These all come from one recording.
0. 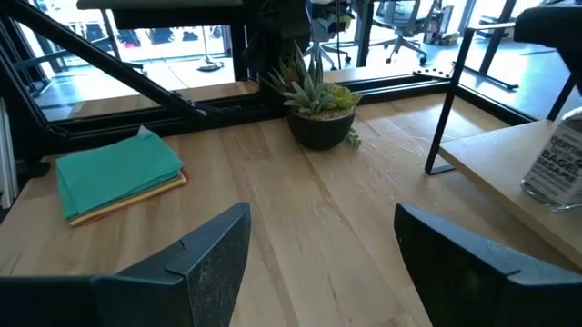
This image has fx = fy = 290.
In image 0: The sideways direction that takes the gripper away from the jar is left.
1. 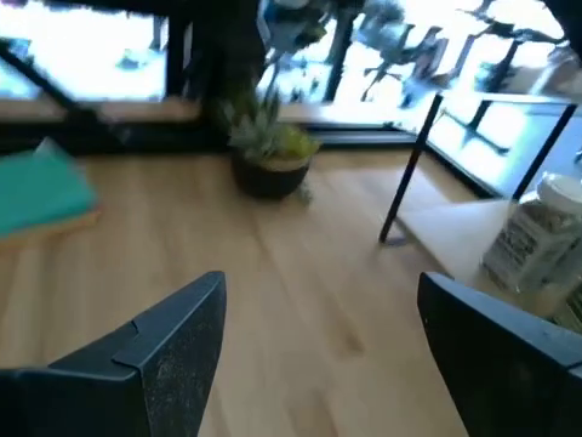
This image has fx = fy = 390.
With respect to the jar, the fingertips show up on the left side of the frame.
